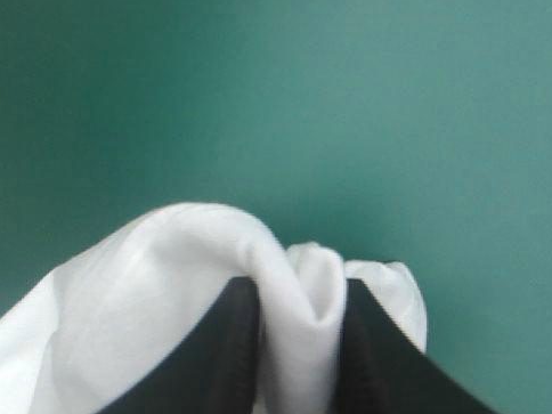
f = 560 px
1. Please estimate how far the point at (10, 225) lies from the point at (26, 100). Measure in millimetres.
47 mm
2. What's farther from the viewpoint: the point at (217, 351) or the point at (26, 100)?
the point at (26, 100)
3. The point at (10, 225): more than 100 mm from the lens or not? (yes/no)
yes
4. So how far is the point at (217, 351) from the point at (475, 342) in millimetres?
135 mm
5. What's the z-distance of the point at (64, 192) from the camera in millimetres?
215 mm
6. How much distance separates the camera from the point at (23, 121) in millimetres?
217 mm
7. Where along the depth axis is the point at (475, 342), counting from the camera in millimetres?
197 mm
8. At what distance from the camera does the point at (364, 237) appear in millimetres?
201 mm
